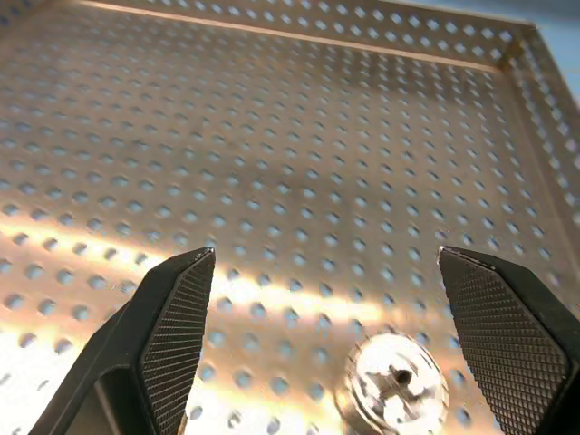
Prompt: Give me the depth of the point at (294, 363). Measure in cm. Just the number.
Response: 16.5

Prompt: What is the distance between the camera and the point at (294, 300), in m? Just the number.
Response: 0.185

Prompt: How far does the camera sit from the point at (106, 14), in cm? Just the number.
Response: 32.2

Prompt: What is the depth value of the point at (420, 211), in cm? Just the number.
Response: 23.2

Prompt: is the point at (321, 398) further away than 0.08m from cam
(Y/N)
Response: Y

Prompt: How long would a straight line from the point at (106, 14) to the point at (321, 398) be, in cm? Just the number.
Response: 35.7

